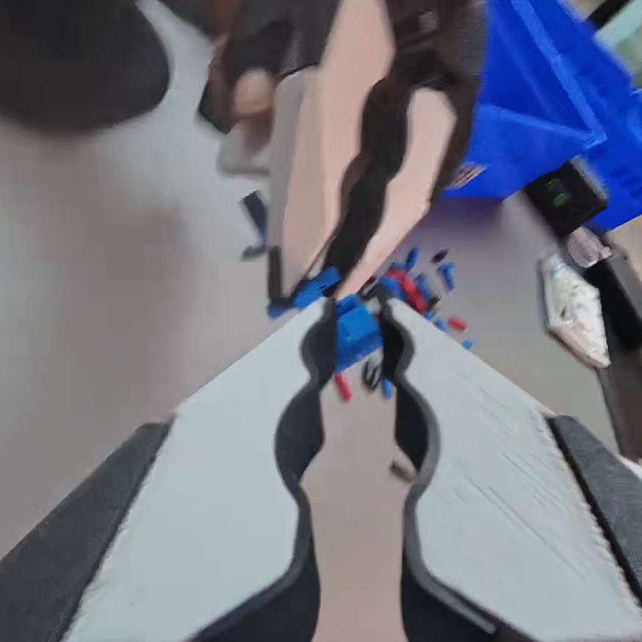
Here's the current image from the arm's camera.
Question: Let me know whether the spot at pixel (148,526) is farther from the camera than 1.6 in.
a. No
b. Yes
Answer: b.

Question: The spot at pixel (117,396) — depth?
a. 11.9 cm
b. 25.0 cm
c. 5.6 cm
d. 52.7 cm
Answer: b.

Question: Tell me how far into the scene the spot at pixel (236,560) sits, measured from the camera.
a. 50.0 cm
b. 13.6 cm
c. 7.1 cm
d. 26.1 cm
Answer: c.

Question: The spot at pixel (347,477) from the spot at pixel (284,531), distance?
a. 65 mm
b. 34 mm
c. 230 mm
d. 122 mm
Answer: c.

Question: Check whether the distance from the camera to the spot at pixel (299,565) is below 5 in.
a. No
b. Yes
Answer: b.

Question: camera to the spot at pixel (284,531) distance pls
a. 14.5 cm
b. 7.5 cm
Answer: b.

